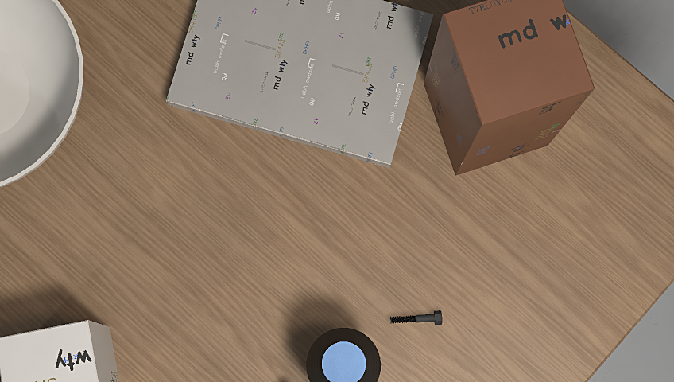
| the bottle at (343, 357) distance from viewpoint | 944 millimetres |
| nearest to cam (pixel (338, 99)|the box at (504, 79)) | the box at (504, 79) |
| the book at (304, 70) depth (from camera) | 1081 millimetres |
